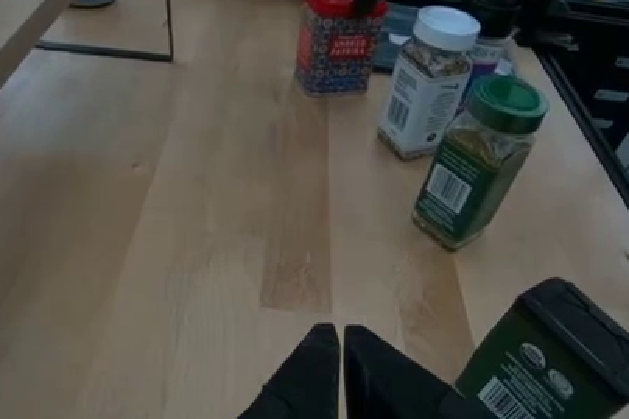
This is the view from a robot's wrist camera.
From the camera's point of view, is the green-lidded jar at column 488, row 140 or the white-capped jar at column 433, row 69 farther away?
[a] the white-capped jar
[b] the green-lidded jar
[a] the white-capped jar
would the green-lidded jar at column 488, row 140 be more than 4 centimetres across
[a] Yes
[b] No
[a] Yes
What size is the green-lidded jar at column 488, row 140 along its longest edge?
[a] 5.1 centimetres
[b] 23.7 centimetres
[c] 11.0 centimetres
[c] 11.0 centimetres
